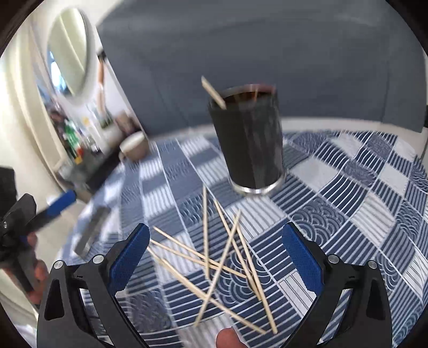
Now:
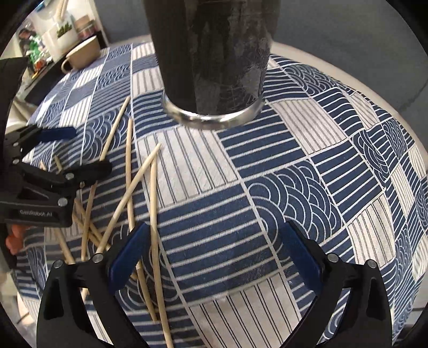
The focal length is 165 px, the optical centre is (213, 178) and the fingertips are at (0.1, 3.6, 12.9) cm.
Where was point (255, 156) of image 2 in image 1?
[291, 202]
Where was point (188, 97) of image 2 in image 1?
[250, 180]
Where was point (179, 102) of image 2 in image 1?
[244, 184]
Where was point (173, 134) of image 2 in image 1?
[245, 203]
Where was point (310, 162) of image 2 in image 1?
[319, 195]
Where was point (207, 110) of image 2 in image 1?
[260, 186]
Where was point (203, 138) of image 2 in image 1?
[262, 201]
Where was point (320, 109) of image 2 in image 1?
[319, 160]
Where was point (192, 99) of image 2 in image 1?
[252, 182]
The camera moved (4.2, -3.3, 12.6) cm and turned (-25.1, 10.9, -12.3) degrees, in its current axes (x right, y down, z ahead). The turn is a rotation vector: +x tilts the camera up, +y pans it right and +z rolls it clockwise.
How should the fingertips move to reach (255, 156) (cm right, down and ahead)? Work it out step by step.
In image 1: (291, 202)
Lens distortion: too large to triangulate
Depth ≈ 13.5 cm
Right of the camera ≈ 3.6 cm
Down from the camera ≈ -1.8 cm
From the fingertips = (right, down, depth) - fingertips = (3.6, -1.8, 13.5) - (0.1, 3.6, 12.9) = (3.5, -5.4, 0.6) cm
Is that point where the fingertips would close? no
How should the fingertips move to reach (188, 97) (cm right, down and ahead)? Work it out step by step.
In image 1: (250, 180)
Lens distortion: too large to triangulate
Depth ≈ 12.7 cm
Right of the camera ≈ -2.1 cm
Down from the camera ≈ -6.9 cm
From the fingertips = (right, down, depth) - fingertips = (-2.1, -6.9, 12.7) - (0.1, 3.6, 12.9) = (-2.2, -10.5, -0.2) cm
Is that point where the fingertips would close? no
